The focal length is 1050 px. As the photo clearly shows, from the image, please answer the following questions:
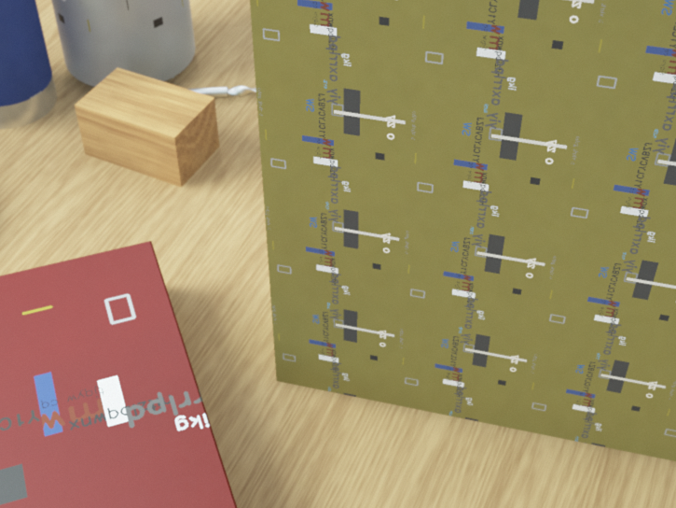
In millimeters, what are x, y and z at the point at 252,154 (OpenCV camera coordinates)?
(-45, -53, 559)

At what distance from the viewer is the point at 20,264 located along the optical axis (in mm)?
500

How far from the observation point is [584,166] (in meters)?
0.331

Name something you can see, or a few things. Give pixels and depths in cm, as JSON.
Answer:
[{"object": "block", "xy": [148, 126], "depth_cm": 52.4}]

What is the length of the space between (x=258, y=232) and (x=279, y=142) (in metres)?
0.162

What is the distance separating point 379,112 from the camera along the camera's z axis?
337mm

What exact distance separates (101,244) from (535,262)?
234 millimetres

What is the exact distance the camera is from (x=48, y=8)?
664mm

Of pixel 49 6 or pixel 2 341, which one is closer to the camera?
pixel 2 341

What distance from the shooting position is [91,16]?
0.559 metres

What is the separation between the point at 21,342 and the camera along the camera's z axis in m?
0.425

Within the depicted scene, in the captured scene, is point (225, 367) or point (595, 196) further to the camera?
point (225, 367)

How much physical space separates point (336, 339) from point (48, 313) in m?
0.121

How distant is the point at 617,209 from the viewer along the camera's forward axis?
0.340 m

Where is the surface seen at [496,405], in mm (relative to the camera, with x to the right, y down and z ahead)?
(64, 61, 422)

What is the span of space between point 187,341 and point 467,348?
131 mm

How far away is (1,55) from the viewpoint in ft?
1.787
